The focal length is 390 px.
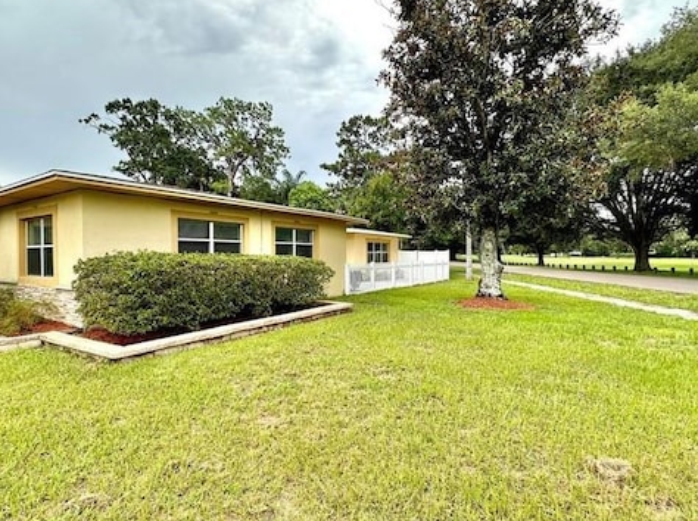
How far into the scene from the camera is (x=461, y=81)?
993cm

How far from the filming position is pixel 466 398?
159 inches

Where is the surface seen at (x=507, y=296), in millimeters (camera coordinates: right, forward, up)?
(5046, 12793, -1175)

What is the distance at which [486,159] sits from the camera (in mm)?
10234

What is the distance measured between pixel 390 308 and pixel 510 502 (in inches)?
299

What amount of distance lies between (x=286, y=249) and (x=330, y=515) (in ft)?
31.8

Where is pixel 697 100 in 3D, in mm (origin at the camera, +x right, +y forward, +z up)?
(12873, 15210, 5915)

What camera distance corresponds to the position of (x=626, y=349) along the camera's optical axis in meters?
6.12

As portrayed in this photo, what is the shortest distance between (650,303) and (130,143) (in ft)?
113

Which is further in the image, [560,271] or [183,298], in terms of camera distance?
[560,271]

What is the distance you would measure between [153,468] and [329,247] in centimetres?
1060

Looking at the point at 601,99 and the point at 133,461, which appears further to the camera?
the point at 601,99

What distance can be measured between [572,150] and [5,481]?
37.1 feet

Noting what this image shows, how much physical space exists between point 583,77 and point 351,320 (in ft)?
27.8

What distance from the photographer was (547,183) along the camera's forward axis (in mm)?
9715

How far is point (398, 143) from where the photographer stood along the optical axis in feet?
38.7

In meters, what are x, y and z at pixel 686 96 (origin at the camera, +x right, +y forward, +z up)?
(12.77, 15.54, 6.22)

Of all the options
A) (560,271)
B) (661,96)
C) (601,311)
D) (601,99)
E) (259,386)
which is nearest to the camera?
(259,386)

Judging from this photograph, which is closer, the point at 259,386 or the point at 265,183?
the point at 259,386

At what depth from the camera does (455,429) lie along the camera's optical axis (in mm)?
3351

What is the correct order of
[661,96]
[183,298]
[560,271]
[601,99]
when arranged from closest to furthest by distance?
[183,298] → [661,96] → [601,99] → [560,271]

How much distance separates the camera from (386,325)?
7681 mm

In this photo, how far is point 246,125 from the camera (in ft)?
109
